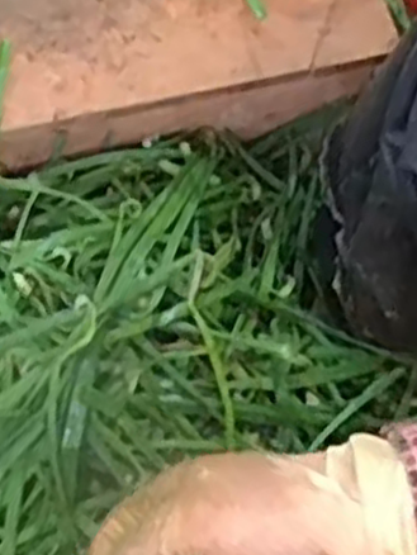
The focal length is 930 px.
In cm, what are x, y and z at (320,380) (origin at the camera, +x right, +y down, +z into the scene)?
(7.2, 6.7, 62.6)

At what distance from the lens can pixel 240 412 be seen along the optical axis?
1.939 ft

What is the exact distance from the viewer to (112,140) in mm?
693

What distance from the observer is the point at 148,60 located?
2.010 ft

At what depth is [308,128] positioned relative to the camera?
71.8 cm

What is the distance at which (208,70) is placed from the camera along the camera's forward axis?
2.033ft

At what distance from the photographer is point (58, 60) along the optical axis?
2.005 ft

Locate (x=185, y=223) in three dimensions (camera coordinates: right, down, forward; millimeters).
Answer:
(-16, -37, 640)

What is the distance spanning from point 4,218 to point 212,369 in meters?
0.188

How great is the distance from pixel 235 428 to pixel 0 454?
0.146m

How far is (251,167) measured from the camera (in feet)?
2.387

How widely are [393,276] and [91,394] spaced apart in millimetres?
198

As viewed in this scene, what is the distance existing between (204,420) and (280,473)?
234 millimetres

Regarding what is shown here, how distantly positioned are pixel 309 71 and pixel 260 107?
0.234 feet

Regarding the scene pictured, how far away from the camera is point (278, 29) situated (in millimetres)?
632

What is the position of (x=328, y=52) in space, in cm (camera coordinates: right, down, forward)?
(8.2, -15.4, 63.4)

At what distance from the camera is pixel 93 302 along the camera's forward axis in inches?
22.16

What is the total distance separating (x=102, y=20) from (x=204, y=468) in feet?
1.199
